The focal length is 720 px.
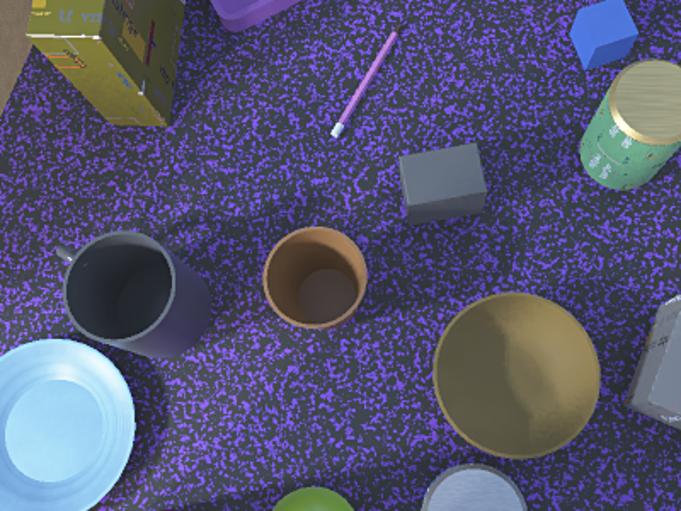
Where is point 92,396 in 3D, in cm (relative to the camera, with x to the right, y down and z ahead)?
(-22.1, 12.6, 64.9)

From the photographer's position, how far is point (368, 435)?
619 mm

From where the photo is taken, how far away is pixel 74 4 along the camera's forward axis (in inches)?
22.44

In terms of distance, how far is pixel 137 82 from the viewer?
63.4cm

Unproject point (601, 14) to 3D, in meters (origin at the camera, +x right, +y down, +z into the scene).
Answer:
(0.239, -0.220, 0.653)

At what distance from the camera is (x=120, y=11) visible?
1.953 ft

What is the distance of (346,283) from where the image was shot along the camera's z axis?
0.652 metres

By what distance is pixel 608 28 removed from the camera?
2.129 feet

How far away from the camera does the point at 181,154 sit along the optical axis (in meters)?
0.705

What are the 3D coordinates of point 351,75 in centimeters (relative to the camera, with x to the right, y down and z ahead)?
(1.1, -17.5, 70.8)

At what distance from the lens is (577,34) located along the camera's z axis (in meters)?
0.676

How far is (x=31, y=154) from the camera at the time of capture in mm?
721
